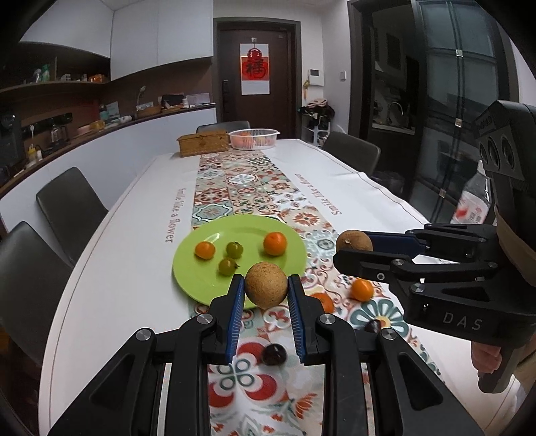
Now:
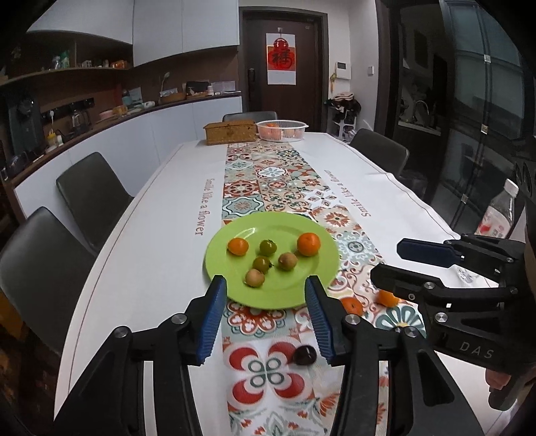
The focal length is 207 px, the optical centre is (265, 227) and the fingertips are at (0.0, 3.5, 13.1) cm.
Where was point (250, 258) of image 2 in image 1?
[216, 260]
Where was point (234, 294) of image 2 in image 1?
[201, 297]
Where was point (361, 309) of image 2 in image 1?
[332, 304]
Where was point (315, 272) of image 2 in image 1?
[285, 271]
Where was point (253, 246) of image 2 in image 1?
[220, 249]
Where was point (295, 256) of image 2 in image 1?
[262, 256]
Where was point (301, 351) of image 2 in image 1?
[269, 351]
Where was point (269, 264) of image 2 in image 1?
[234, 265]
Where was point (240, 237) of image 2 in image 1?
[206, 241]
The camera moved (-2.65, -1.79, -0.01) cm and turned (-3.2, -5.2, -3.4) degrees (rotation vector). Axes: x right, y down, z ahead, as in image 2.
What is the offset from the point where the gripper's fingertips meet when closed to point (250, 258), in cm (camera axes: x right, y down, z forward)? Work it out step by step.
Same point in image 1: (216, 260)
Lens distortion: small
With the camera's turn undone = (216, 260) rotated by (3.2, 5.2, 3.4) degrees = (234, 245)
Disparity in x = 234 − 250 = -16 px
Pixels from centre = 234 − 265 = -31 px
Depth = (focal length × move right − pixels from centre × move ahead) ÷ disparity = (207 × (-2.65) − (-31) × (-0.01)) ÷ (-16) = (-548.55 − 0.31) ÷ (-16) = -548.86 ÷ (-16) = 34.3 cm
Right of the camera ≈ -2.6 cm
Down from the camera ≈ 5.0 cm
From the fingertips = (right, down, depth) − fingertips = (-2.6, 5.0, 34.3) − (0.0, 3.5, 13.1) = (-2.6, 1.5, 21.2) cm
Between the fingers? no
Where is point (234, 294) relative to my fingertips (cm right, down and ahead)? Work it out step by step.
Same point in image 1: (201, 297)
Lens distortion: too large to triangulate
Depth ≈ 27.0 cm
Right of the camera ≈ -4.2 cm
Down from the camera ≈ 9.2 cm
From the fingertips = (right, down, depth) − fingertips = (-4.2, 9.2, 27.0) − (0.0, 3.5, 13.1) = (-4.2, 5.7, 13.9) cm
Between the fingers? no
